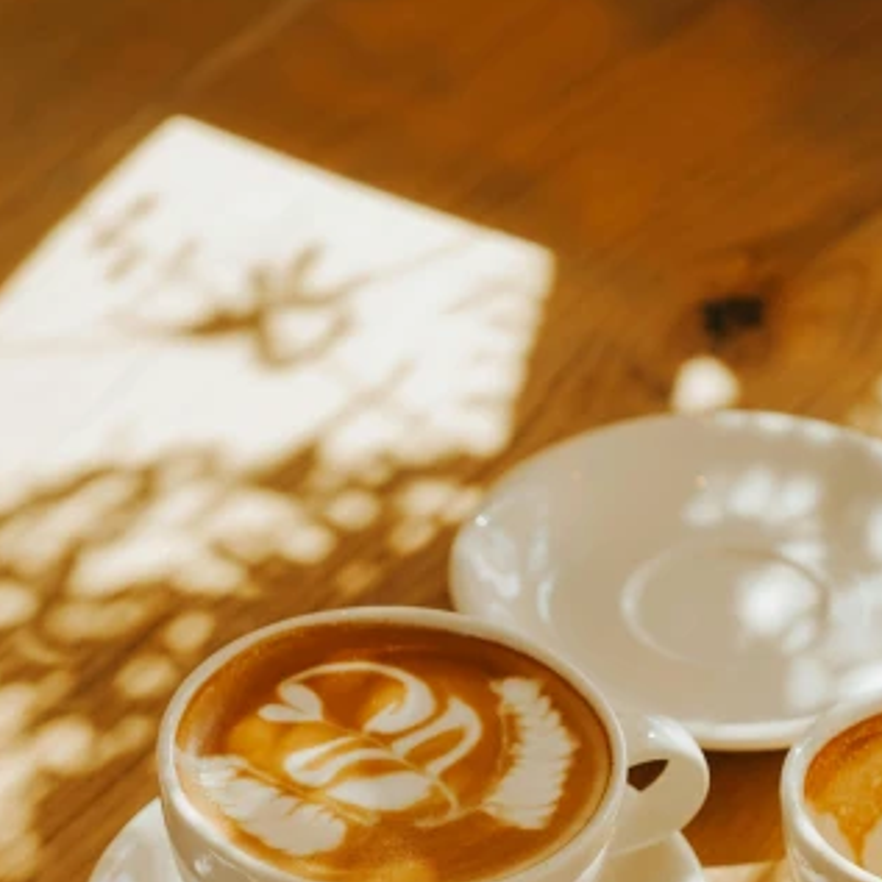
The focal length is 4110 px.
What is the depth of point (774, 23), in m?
1.35
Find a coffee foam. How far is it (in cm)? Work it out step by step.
Position in the image: (393, 755)
Edges: (176, 744), (610, 772)
Apparent size = √((610 - 176)² + (772 - 744)²) = 435 px
Real size ≈ 10.0 cm
Depth = focal length × real size / apparent size = 4110 × 10.0 / 435 = 94.5 cm
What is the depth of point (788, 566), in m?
1.08
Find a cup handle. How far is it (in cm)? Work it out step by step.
Position in the image: (666, 788)
Edges: (649, 844), (669, 719)
Apparent size = √((669 - 649)² + (844 - 719)²) = 127 px
Real size ≈ 2.9 cm
Depth = focal length × real size / apparent size = 4110 × 2.9 / 127 = 93.9 cm
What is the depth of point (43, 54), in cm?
132.3
